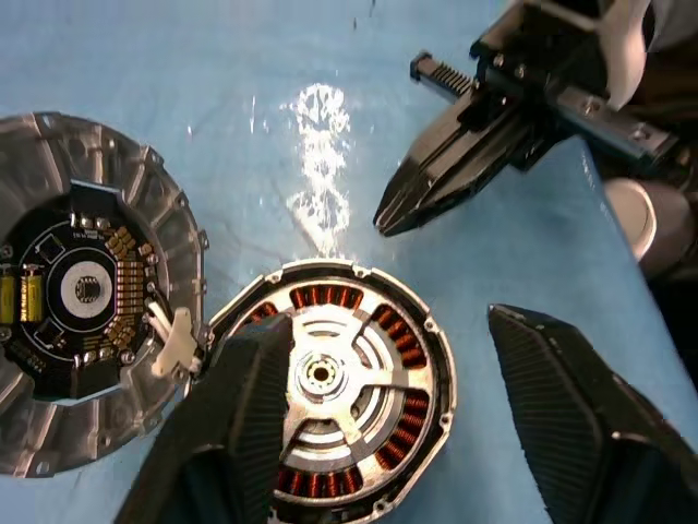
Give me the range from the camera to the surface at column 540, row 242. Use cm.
22.0 centimeters
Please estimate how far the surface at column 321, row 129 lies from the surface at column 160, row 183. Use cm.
13.7 centimeters
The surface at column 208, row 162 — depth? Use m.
0.238 meters
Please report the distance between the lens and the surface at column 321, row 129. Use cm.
25.2 centimeters
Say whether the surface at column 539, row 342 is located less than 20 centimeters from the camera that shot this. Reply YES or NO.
YES
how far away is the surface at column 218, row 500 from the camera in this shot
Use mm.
64 millimeters
